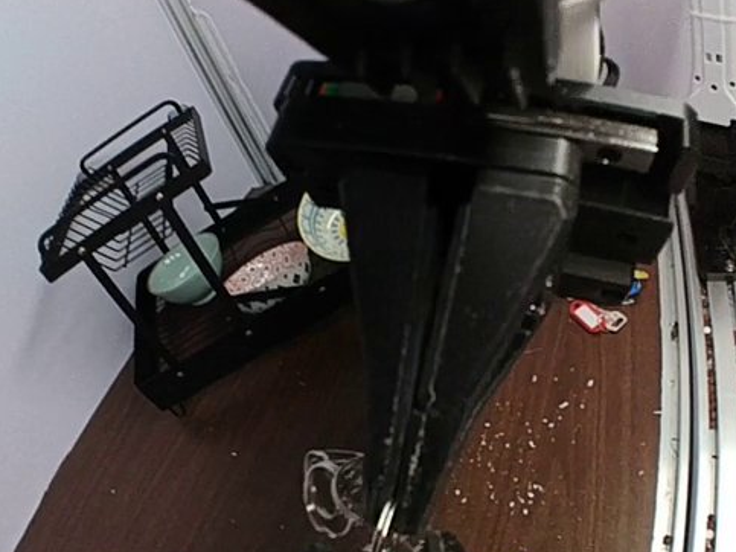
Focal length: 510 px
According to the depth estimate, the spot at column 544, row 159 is 9.3 cm from the camera.
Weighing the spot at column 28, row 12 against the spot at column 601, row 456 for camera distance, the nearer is the spot at column 601, row 456.
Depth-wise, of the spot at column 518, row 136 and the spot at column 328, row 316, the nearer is the spot at column 518, row 136.
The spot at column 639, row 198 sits 10.7 cm from the camera.
